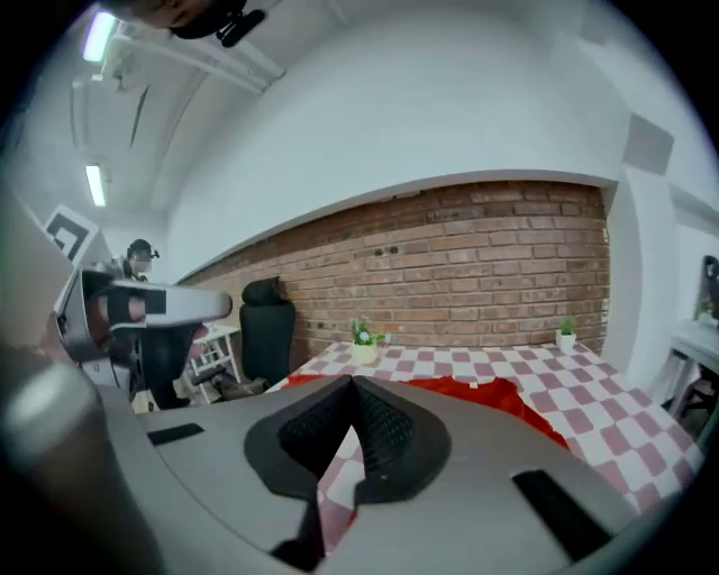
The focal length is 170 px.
does the surface at (x=492, y=180) exceed 19 cm in distance from the camera
[A] Yes
[B] No
-> A
depth of the surface at (x=209, y=303)
[A] 11.6 cm
[B] 7.0 cm
[C] 19.4 cm
-> A
Please report the distance between the lens and the surface at (x=429, y=242).
[A] 129.0 cm
[B] 66.0 cm
[C] 493.1 cm
[D] 252.2 cm
-> B
Which is nearer to the camera, would you say: the surface at (x=501, y=389) or the surface at (x=252, y=163)?
[A] the surface at (x=501, y=389)
[B] the surface at (x=252, y=163)
-> A
How far away does the surface at (x=462, y=306) sit from the point where this was shot?
[A] 63.4 cm
[B] 31.2 cm
-> A
What depth would a depth sensor at the camera report for the surface at (x=480, y=206)?
[A] 54.5 cm
[B] 89.6 cm
[C] 33.2 cm
-> A
